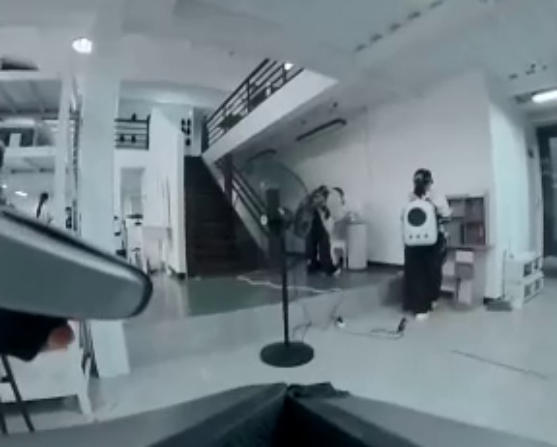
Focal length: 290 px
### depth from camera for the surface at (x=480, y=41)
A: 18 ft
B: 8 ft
B

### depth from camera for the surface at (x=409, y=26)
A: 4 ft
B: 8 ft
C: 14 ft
B

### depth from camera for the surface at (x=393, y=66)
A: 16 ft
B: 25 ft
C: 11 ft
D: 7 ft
C

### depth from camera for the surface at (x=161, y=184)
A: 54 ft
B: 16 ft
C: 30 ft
B

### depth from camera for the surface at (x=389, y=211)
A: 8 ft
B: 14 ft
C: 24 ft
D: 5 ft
B

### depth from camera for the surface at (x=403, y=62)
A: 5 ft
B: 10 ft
B

